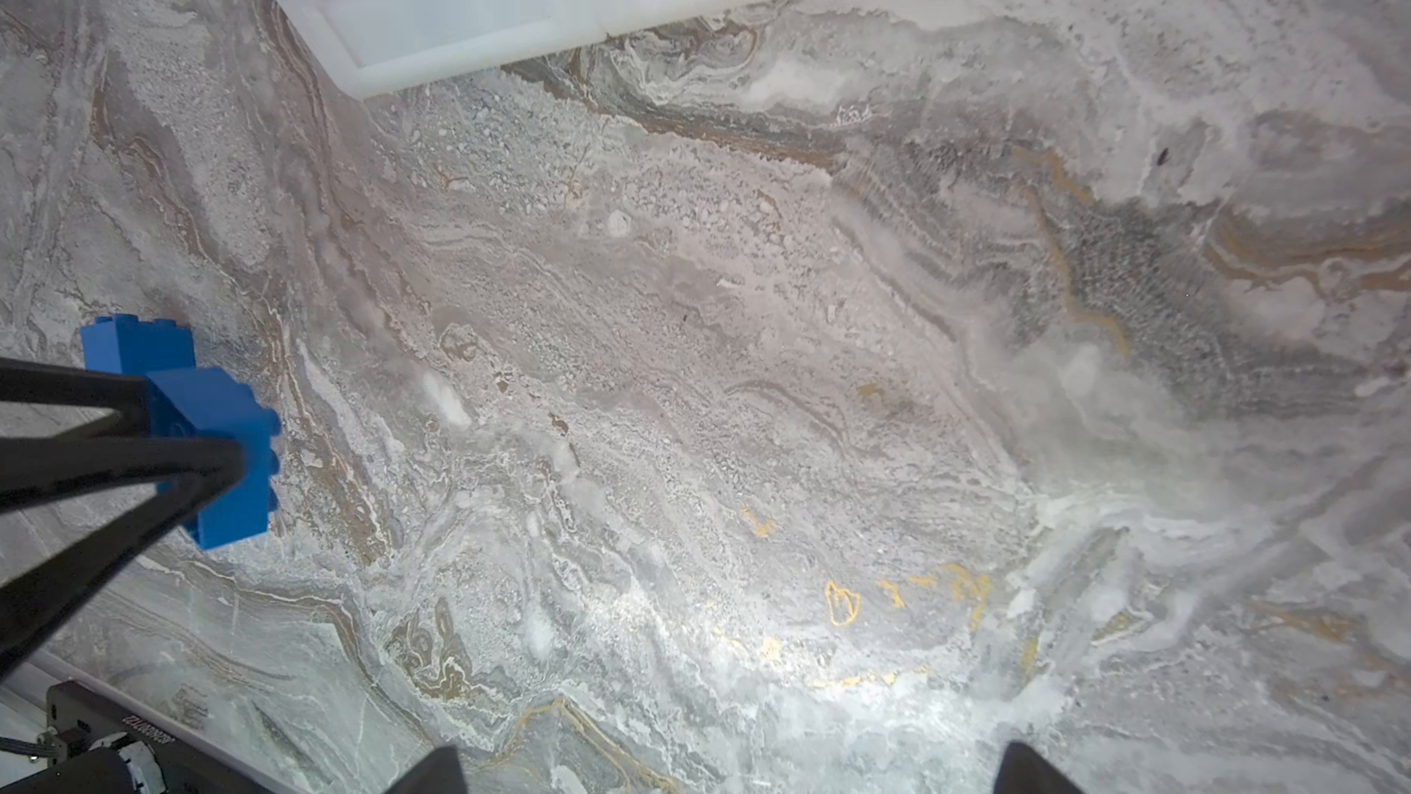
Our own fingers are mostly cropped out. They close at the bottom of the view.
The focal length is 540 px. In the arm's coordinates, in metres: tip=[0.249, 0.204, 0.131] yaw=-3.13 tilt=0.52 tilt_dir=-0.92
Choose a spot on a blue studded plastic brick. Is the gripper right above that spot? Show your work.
Blue studded plastic brick: pixel (132, 348)
Spot straight below the gripper: (819, 590)
Offset right in the picture ~ -0.356 m
Offset up in the picture ~ 0.100 m
Picture right, in the arm's axes = (cos(yaw), sin(yaw)) = (cos(-3.13), sin(-3.13)) = (-1.000, -0.012)
Picture up, in the arm's axes = (-sin(yaw), cos(yaw)) = (0.012, -1.000)
Move = offset right * picture right + offset up * picture up = -0.356 * (-1.000, -0.012) + 0.100 * (0.012, -1.000) = (0.357, -0.096) m
New position = tip + move = (0.249, 0.204) + (0.357, -0.096) = (0.606, 0.108) m
Length of the move = sqrt(0.357**2 + (-0.096)**2) = 0.370 m
Lined up (within 0.02 m)? 0.370 >= 0.02, so no
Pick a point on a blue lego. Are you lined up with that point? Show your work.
Blue lego: pixel (201, 405)
Spot straight below the gripper: (819, 590)
Offset right in the picture ~ -0.183 m
Offset up in the picture ~ 0.065 m
Picture right, in the arm's axes = (cos(yaw), sin(yaw)) = (cos(-3.13), sin(-3.13)) = (-1.000, -0.012)
Picture up, in the arm's axes = (-sin(yaw), cos(yaw)) = (0.012, -1.000)
Move = offset right * picture right + offset up * picture up = -0.183 * (-1.000, -0.012) + 0.065 * (0.012, -1.000) = (0.184, -0.063) m
New position = tip + move = (0.249, 0.204) + (0.184, -0.063) = (0.433, 0.141) m
Length of the move = sqrt(0.184**2 + (-0.063)**2) = 0.194 m
Lined up (within 0.02 m)? 0.194 >= 0.02, so no
